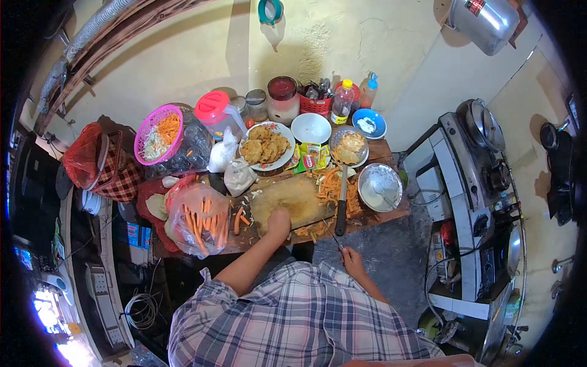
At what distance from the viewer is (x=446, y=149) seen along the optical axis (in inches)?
41.70

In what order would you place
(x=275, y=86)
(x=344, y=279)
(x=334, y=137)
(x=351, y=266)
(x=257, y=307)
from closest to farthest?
(x=257, y=307) < (x=344, y=279) < (x=351, y=266) < (x=275, y=86) < (x=334, y=137)

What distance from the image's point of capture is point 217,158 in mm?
616

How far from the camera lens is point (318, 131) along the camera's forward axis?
0.751m

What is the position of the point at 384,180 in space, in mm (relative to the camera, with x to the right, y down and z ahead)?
(343, 6, 685)

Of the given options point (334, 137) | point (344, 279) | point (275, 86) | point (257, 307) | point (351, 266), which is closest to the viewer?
point (257, 307)

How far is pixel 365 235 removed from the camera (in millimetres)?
1432

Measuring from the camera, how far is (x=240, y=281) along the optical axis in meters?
0.394

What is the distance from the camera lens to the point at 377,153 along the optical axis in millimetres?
759

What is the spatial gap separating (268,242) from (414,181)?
1661mm

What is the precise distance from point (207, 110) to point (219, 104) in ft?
0.158

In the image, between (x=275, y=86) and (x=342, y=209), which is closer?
(x=342, y=209)

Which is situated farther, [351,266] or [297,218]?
[297,218]

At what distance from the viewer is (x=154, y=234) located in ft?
2.069

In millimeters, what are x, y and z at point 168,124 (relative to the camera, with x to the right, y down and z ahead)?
(-532, -226, 625)

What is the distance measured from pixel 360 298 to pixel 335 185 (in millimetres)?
463

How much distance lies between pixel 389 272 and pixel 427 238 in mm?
519

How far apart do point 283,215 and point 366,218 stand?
0.316 m

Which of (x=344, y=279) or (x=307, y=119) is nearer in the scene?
(x=344, y=279)

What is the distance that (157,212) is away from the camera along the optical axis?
1.988 feet

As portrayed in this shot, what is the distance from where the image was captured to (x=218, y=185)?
660 mm

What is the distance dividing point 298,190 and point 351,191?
196mm

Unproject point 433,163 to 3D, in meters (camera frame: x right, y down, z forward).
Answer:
(1.160, -0.131, 1.297)
